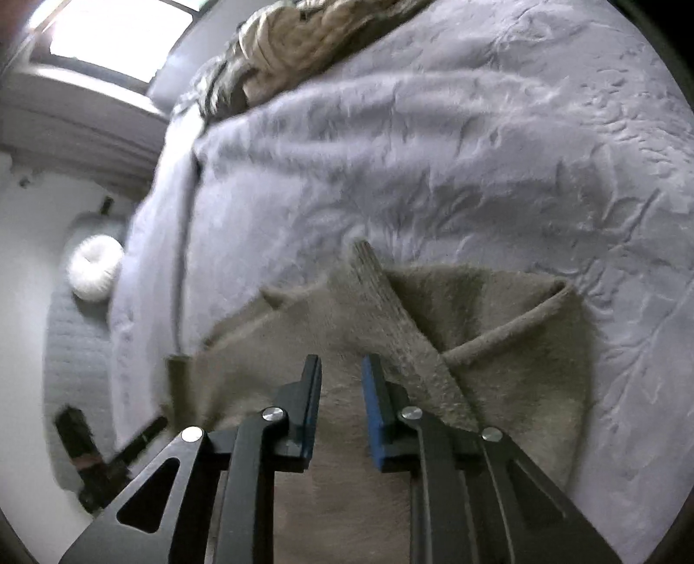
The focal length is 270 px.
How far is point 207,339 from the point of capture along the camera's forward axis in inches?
11.16

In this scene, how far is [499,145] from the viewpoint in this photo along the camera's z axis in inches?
4.34

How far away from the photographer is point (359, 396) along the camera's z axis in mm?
147

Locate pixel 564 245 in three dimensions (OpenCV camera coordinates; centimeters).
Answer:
(11.2, -2.4, 9.6)

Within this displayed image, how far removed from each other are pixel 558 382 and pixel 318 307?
0.496 feet

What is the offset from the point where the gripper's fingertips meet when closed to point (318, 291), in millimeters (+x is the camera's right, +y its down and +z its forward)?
(-16, -38, 48)

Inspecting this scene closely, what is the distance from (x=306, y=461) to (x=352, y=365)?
91 millimetres

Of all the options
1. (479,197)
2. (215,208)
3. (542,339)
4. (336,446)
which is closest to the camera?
(542,339)

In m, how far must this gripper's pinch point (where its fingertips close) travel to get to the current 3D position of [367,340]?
0.03

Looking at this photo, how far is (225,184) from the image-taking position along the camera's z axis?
347 mm

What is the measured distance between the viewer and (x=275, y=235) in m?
0.23

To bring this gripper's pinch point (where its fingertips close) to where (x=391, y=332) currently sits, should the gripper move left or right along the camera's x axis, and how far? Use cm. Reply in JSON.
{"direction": "right", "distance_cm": 2.6}

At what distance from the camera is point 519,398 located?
0.329ft

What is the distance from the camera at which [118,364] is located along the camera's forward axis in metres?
0.77

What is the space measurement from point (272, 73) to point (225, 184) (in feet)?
0.60

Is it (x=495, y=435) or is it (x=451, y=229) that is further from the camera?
(x=451, y=229)

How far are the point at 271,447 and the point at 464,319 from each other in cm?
10.8

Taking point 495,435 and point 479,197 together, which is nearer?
point 495,435

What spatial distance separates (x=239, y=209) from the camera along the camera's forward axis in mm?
289

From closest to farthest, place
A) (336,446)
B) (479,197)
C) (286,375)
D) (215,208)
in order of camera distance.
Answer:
(479,197)
(336,446)
(286,375)
(215,208)

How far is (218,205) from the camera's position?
34.8cm

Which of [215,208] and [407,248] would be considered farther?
[215,208]

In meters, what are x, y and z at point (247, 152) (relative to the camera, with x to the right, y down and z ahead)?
(-0.111, -0.170, 0.273)

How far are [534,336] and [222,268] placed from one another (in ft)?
1.02

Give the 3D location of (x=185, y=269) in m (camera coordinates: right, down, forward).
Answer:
(-0.274, -0.043, 0.411)

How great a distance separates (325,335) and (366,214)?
0.277ft

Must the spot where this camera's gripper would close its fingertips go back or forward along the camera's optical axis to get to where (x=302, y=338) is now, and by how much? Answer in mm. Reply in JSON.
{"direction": "forward", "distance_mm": 54}
